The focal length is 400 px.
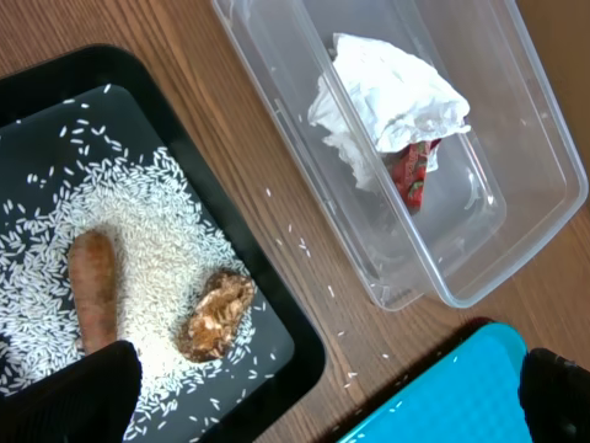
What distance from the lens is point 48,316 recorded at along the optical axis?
10.61 inches

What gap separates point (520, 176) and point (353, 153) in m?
0.172

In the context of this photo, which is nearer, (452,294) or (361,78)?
(452,294)

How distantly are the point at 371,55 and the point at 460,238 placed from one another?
19.7 centimetres

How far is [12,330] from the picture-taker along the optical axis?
0.263 metres

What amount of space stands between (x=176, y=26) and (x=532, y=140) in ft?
1.019

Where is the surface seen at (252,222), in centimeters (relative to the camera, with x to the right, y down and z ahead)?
(-3.3, 0.1, 32.3)

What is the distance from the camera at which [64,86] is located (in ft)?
0.891

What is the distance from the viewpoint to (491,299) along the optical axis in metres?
0.405

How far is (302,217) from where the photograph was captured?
33.8 centimetres

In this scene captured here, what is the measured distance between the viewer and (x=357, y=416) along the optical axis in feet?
1.118

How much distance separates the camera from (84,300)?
0.255 metres

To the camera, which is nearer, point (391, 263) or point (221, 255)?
point (221, 255)

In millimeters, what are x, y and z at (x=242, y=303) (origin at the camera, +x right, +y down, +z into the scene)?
(-37, 59, 292)

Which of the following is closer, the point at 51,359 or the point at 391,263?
the point at 51,359

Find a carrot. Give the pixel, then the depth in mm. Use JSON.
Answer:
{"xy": [95, 305], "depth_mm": 257}

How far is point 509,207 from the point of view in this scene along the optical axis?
1.280 feet

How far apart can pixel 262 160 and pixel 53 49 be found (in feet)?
0.522
